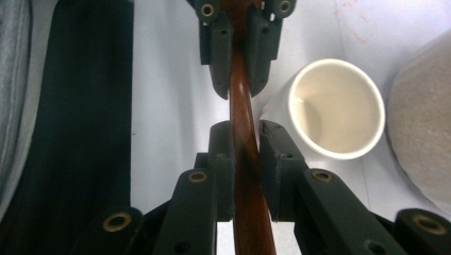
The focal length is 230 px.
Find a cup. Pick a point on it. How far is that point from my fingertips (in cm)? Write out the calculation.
Where the fingertips would meet: pixel (243, 140), depth ≈ 11.2 cm
Cup: pixel (326, 106), depth ≈ 18.6 cm
Forward = object depth - fingertip depth = 18.6 - 11.2 = 7.4 cm
Right of the fingertips ≈ 7.3 cm
Down from the fingertips ≈ -2.3 cm
Total distance = sqrt(forward^2 + right^2 + down^2) = sqrt(7.4^2 + 7.3^2 + (-2.3)^2) = 10.6 cm
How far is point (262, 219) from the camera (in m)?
0.086
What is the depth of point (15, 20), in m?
0.230
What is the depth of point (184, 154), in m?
0.189
